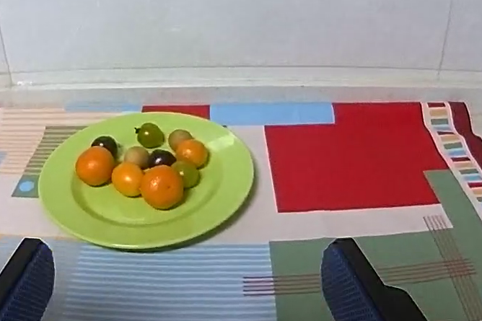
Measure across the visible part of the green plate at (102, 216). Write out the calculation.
Real size: about 21.7 cm
Edge pixels: (38, 181), (252, 181)
Apparent size = 252 - 38 = 214 px
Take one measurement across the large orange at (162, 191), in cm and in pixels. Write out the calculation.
Real size: about 4.1 cm
Edge pixels: (162, 165), (162, 209)
Apparent size = 209 - 165 = 44 px
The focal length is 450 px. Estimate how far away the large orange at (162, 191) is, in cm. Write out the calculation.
Depth = focal length * real size / apparent size = 450 * 4.1 / 44 = 41.9 cm
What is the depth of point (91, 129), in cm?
51.6
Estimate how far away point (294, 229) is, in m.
0.39
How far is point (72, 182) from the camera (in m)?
0.45
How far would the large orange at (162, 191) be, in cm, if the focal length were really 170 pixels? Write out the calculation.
Depth = focal length * real size / apparent size = 170 * 4.1 / 44 = 15.8 cm
